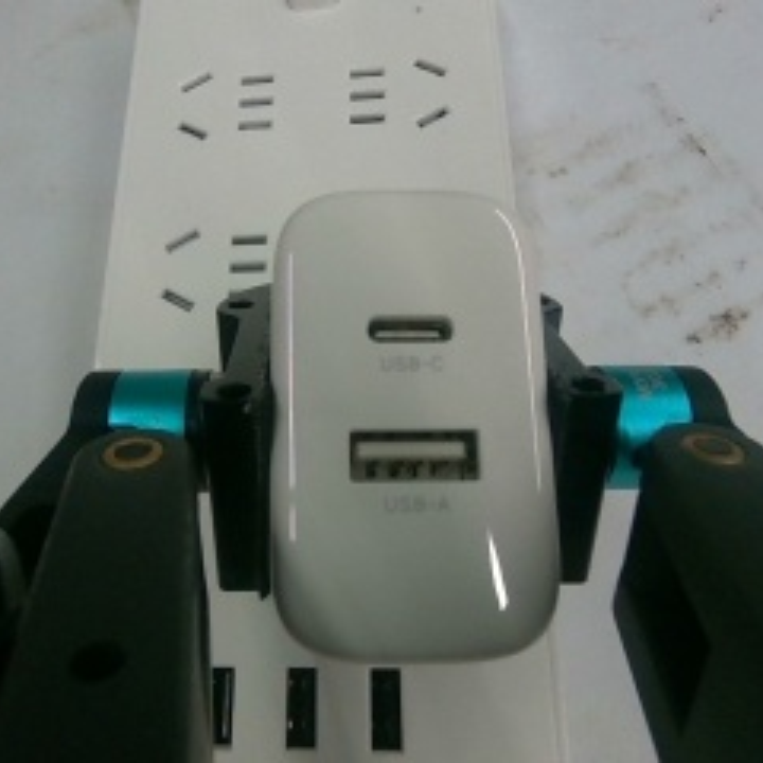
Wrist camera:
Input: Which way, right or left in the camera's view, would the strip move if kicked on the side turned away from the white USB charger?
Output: right
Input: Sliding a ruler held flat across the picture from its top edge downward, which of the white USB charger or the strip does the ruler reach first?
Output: the strip
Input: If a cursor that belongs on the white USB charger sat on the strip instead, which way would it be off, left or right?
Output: left
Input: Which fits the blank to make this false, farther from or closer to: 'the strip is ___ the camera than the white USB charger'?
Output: closer to
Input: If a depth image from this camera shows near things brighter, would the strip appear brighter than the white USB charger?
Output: no
